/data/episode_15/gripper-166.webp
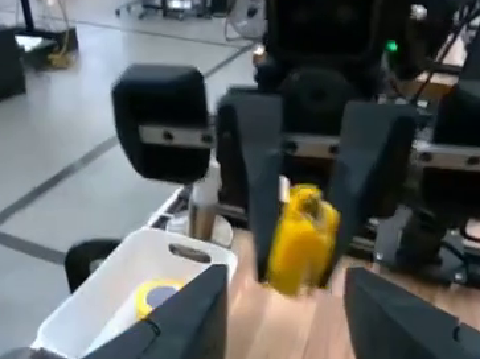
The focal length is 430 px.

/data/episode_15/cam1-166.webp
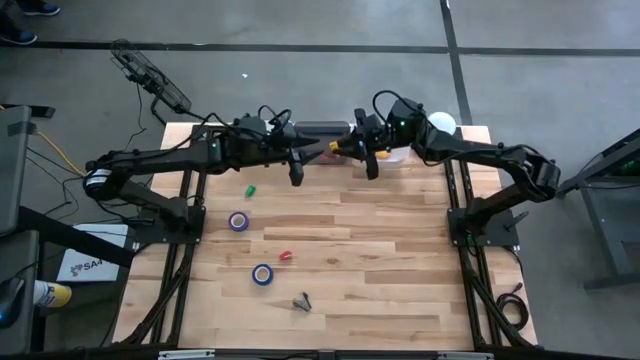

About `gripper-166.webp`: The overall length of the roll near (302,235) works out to 3.7 cm.
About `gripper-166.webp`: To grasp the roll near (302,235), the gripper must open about 1.9 cm.
